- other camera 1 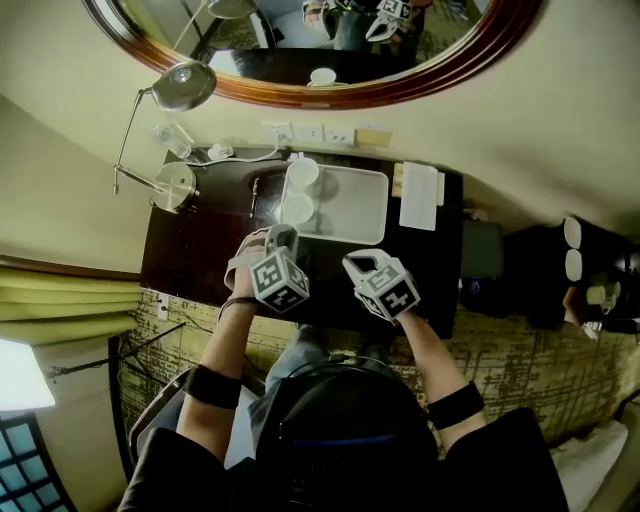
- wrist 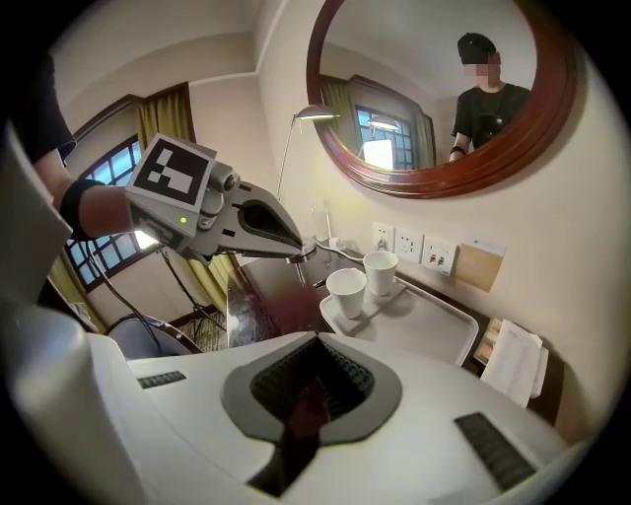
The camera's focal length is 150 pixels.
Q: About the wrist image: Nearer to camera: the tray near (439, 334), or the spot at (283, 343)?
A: The spot at (283, 343).
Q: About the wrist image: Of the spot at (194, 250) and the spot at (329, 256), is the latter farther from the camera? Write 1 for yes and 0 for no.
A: 1
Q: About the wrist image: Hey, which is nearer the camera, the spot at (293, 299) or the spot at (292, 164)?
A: the spot at (293, 299)
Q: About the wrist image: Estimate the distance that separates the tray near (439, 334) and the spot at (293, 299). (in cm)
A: About 38.9 cm apart.
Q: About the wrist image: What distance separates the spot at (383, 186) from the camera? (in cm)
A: Close to 37.9 cm.
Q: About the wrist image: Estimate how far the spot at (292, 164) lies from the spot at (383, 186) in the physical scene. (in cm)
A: They're about 75.3 cm apart.
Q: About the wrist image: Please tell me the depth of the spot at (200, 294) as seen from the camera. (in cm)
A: 128.0 cm.
